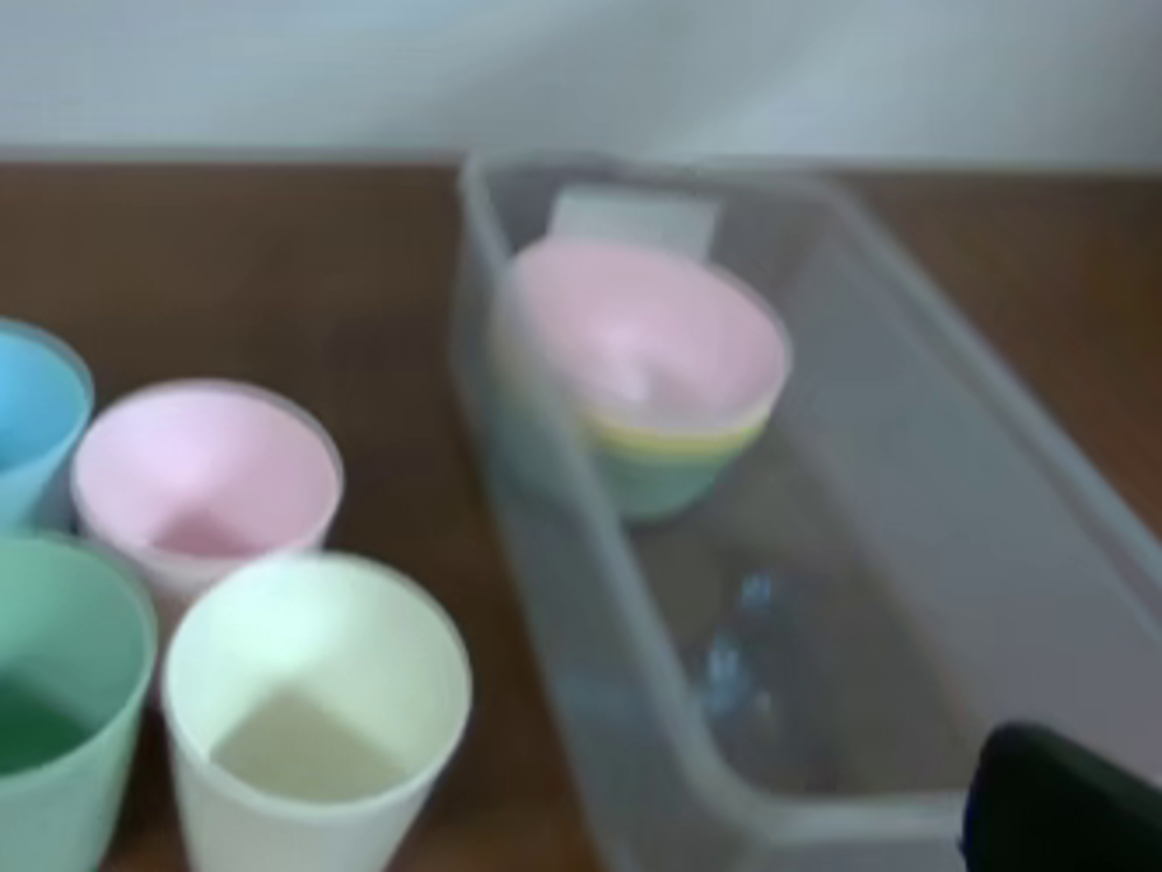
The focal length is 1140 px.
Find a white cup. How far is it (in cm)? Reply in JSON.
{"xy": [313, 670], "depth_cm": 33.1}
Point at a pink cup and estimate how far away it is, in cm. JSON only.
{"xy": [204, 478], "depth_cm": 36.6}
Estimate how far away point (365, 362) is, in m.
0.522
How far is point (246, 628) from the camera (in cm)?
31.5
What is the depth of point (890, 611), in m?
0.460
